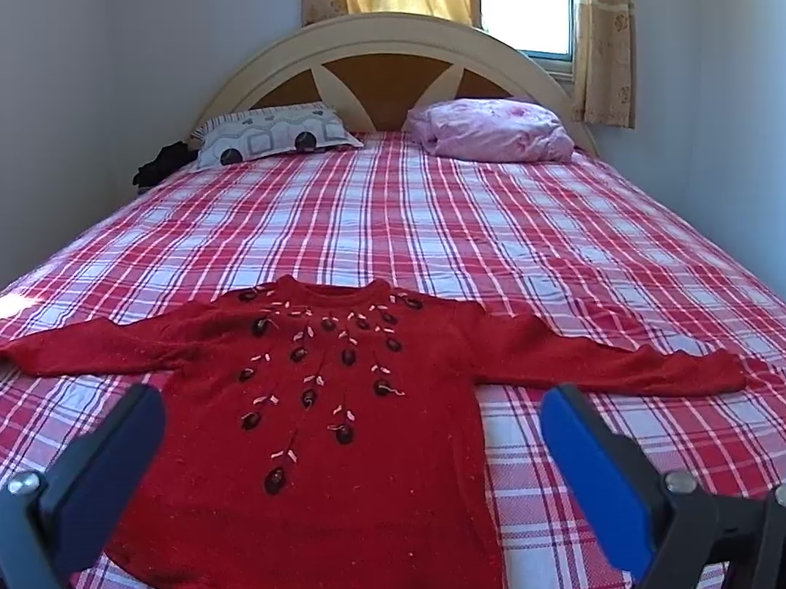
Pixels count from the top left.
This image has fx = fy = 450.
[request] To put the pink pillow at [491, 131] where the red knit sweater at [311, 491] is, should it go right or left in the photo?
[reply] Left
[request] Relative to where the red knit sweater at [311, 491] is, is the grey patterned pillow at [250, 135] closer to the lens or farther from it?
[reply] Farther
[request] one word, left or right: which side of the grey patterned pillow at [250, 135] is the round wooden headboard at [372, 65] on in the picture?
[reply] Right
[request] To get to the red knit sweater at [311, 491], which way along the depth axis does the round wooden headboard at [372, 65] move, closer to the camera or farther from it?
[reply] Closer
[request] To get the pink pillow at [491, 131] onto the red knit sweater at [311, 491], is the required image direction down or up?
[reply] Down
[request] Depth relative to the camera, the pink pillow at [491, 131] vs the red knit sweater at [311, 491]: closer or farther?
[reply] Farther
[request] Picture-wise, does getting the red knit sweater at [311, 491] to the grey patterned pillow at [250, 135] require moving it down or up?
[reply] Up
